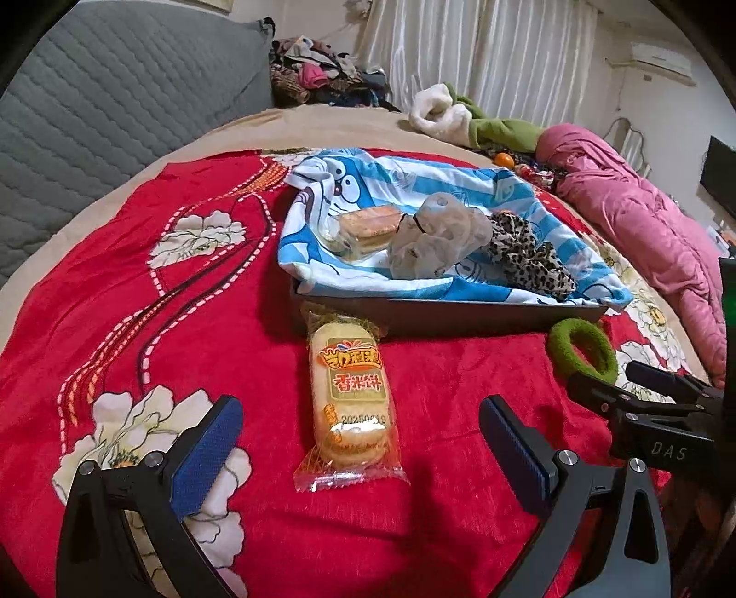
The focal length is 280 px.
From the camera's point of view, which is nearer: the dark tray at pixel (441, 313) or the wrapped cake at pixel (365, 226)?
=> the dark tray
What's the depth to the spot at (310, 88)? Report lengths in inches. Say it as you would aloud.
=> forty-seven inches
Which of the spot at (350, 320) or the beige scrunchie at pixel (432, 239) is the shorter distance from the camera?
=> the spot at (350, 320)
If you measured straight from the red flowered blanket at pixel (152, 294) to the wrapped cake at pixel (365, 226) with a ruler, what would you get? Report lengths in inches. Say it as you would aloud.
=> seven inches
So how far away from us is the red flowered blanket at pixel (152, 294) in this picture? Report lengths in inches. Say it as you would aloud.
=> seven inches
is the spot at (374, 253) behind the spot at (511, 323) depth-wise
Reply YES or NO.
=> YES
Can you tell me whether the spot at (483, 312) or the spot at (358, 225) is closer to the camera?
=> the spot at (483, 312)
